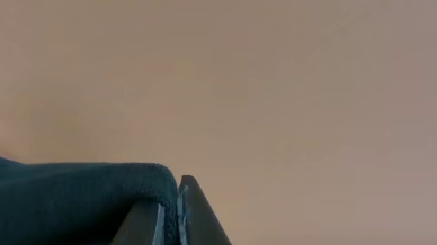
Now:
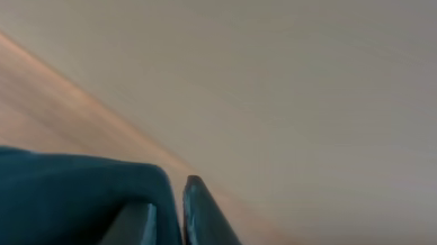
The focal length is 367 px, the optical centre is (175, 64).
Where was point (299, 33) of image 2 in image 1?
[268, 61]
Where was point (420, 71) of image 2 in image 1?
[410, 96]
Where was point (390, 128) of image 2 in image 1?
[372, 161]
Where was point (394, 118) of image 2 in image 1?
[377, 150]
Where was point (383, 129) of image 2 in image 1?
[364, 163]
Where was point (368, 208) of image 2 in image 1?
[343, 243]
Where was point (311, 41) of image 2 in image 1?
[283, 70]
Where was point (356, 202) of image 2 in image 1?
[330, 239]
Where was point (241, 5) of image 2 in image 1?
[192, 30]
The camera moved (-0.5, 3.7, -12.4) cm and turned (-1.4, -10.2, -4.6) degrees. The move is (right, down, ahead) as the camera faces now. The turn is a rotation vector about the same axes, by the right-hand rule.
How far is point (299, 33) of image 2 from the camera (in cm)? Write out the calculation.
Same point in image 1: (268, 61)
Lens distortion: small
With the camera's turn undone = (268, 61) rotated by (1.4, 10.2, 4.6) degrees = (342, 62)
Disparity in x = 342 - 299 = 43 px
Pixels from centre = 342 - 175 = 167 px
Depth = (focal length × move right - pixels from centre × move ahead) / disparity = (367 × (-0.5) - 167 × (-12.4)) / 43 = (-183.5 - (-2070.8)) / 43 = 1887.3 / 43 = 43.9 cm
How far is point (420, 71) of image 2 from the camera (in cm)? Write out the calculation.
Same point in image 1: (410, 96)
Lens distortion: small
With the camera's turn undone = (410, 96) rotated by (1.4, 10.2, 4.6) degrees = (511, 115)
Disparity in x = 511 - 420 = 91 px
Pixels from centre = 511 - 175 = 336 px
Depth = (focal length × move right - pixels from centre × move ahead) / disparity = (367 × (-0.5) - 336 × (-12.4)) / 91 = (-183.5 - (-4166.4)) / 91 = 3982.9 / 91 = 43.8 cm
